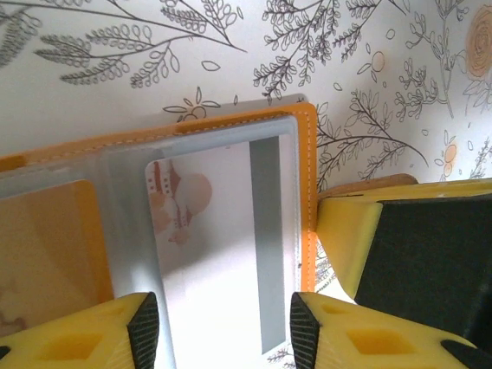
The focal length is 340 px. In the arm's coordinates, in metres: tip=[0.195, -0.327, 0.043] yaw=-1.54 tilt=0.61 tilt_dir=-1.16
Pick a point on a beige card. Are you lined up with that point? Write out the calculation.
Beige card: pixel (16, 253)
Going straight down, the gripper lands at: (193, 280)
Gap right in the picture: about -0.047 m
Gap up in the picture: about 0.022 m
Picture right, in the arm's axes = (cos(yaw), sin(yaw)) = (cos(-1.54), sin(-1.54)) = (0.031, -1.000)
Picture up, in the arm's axes = (-sin(yaw), cos(yaw)) = (1.000, 0.031)
Move = gap right * picture right + gap up * picture up = -0.047 * (0.031, -1.000) + 0.022 * (1.000, 0.031) = (0.021, 0.048) m
Target = tip + move = (0.195, -0.327) + (0.021, 0.048) = (0.216, -0.279) m
Distance to move = sqrt(0.021^2 + 0.048^2) = 0.052 m
Lined up (within 0.02 m)? 0.052 >= 0.02, so no
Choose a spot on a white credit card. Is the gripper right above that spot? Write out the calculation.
White credit card: pixel (215, 236)
Going straight down, the gripper lands at: (193, 280)
Gap right in the picture: about 0.008 m
Gap up in the picture: about 0.014 m
Picture right, in the arm's axes = (cos(yaw), sin(yaw)) = (cos(-1.54), sin(-1.54)) = (0.031, -1.000)
Picture up, in the arm's axes = (-sin(yaw), cos(yaw)) = (1.000, 0.031)
Move = gap right * picture right + gap up * picture up = 0.008 * (0.031, -1.000) + 0.014 * (1.000, 0.031) = (0.014, -0.008) m
Target = tip + move = (0.195, -0.327) + (0.014, -0.008) = (0.209, -0.335) m
Distance to move = sqrt(0.014^2 + (-0.008)^2) = 0.016 m
Lined up (within 0.02 m)? 0.016 < 0.02, so yes
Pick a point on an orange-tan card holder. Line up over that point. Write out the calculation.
Orange-tan card holder: pixel (309, 193)
Going straight down, the gripper lands at: (193, 280)
Gap right in the picture: about 0.056 m
Gap up in the picture: about 0.019 m
Picture right, in the arm's axes = (cos(yaw), sin(yaw)) = (cos(-1.54), sin(-1.54)) = (0.031, -1.000)
Picture up, in the arm's axes = (-sin(yaw), cos(yaw)) = (1.000, 0.031)
Move = gap right * picture right + gap up * picture up = 0.056 * (0.031, -1.000) + 0.019 * (1.000, 0.031) = (0.021, -0.055) m
Target = tip + move = (0.195, -0.327) + (0.021, -0.055) = (0.216, -0.382) m
Distance to move = sqrt(0.021^2 + (-0.055)^2) = 0.059 m
Already lined up (within 0.02 m)? 0.059 >= 0.02, so no
